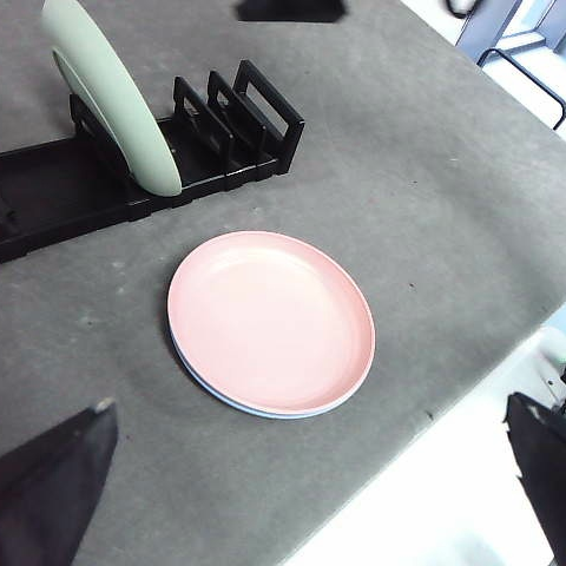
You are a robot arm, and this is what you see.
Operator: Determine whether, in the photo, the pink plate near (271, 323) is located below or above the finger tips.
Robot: above
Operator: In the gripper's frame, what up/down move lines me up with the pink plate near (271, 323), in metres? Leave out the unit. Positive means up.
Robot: -0.150
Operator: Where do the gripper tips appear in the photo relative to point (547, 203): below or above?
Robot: below
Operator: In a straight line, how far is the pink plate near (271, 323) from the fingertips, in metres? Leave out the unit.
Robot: 0.405
